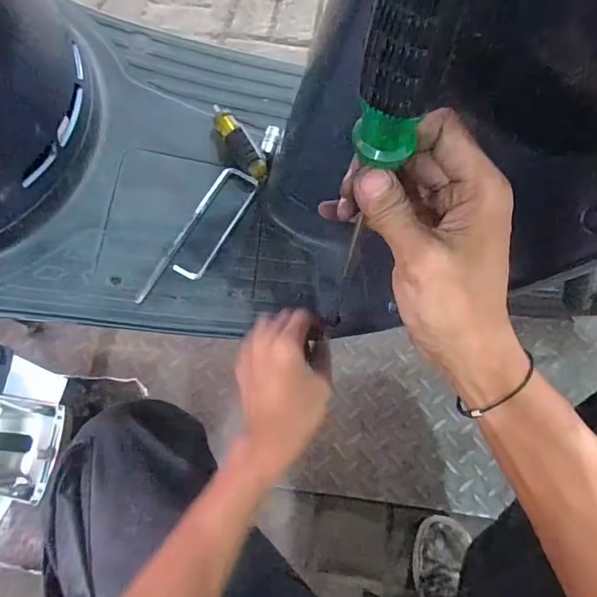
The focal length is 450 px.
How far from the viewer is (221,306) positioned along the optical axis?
498 millimetres

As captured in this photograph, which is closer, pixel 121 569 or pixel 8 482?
pixel 121 569

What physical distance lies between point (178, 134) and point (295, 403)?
36.6 centimetres

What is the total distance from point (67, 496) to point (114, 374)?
336mm

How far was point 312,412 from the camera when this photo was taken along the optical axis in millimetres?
395

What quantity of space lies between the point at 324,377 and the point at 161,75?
1.453ft

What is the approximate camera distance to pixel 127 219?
507 millimetres

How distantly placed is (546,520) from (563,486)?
0.083ft

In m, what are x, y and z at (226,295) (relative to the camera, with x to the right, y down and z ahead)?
(-0.080, -0.003, 0.503)

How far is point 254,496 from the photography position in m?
0.360

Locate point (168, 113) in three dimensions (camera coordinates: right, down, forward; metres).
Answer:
(-0.161, -0.230, 0.561)

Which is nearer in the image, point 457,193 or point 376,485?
point 457,193

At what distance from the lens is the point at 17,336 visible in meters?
0.805

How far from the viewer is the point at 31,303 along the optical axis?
0.464 m

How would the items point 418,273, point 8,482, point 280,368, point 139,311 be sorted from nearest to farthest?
point 418,273, point 280,368, point 139,311, point 8,482

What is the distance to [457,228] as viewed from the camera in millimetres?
232

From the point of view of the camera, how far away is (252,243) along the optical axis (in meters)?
0.525

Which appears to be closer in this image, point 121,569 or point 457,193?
point 457,193

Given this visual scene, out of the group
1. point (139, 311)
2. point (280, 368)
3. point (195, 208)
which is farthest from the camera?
point (195, 208)

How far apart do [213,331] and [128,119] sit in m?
0.278

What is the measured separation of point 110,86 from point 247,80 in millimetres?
175

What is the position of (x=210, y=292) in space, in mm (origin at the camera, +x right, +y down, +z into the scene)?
(-98, -6, 500)

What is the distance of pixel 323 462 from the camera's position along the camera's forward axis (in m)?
0.702
